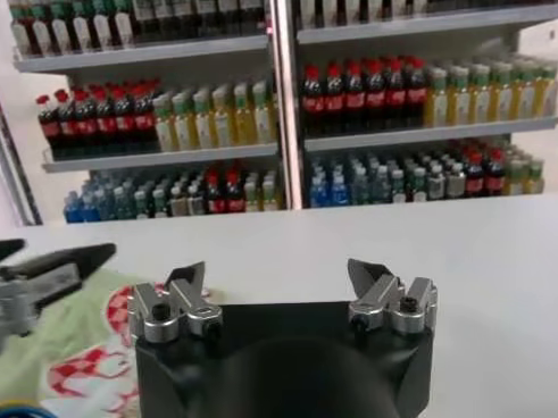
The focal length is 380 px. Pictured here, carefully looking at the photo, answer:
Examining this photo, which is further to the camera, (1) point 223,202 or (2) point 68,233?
(1) point 223,202

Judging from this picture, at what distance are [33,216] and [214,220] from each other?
2221mm

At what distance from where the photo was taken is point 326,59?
4.983ft

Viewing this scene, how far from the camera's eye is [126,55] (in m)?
1.290

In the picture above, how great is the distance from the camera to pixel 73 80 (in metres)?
1.662

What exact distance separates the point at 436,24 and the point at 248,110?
0.692m

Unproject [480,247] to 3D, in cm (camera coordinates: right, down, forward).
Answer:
(25.2, 4.8, 46.2)

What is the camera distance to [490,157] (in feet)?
4.631

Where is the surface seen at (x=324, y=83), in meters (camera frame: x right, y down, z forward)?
(0.163, -0.447, 1.340)

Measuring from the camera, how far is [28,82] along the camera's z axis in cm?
199.4

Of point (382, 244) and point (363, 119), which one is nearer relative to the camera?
point (382, 244)

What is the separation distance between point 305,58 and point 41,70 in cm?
97.3

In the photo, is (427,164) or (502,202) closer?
(502,202)

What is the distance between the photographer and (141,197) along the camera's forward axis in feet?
4.855

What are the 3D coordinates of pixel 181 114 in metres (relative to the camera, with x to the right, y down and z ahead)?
(-0.357, -0.346, 1.379)

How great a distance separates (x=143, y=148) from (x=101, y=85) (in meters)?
0.449

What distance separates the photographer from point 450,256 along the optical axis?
1.474 feet

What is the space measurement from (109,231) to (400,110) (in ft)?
3.636

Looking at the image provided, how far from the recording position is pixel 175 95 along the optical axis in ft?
4.546

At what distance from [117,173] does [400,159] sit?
4.086ft

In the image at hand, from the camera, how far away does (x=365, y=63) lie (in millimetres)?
1401
